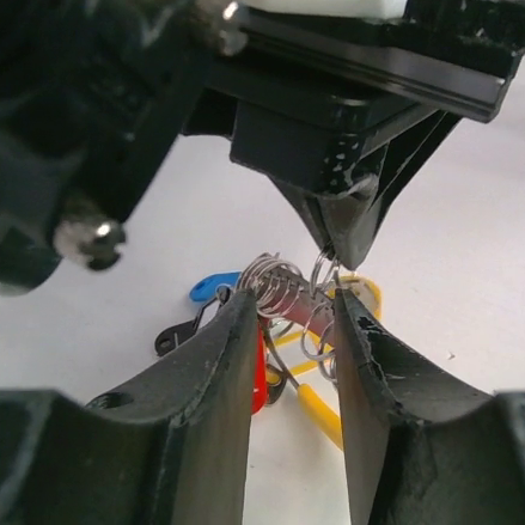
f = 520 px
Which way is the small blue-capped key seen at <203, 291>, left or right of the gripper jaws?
Left, as far as I can tell.

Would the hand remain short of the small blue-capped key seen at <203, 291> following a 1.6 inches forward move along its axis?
yes

